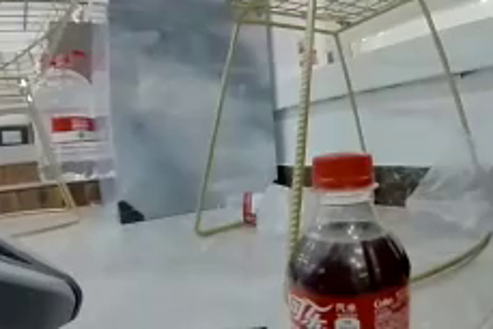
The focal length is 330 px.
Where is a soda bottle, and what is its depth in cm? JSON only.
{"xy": [347, 267], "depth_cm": 13.2}
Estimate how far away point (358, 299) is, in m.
0.128
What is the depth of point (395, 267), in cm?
13.5
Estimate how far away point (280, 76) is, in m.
1.057
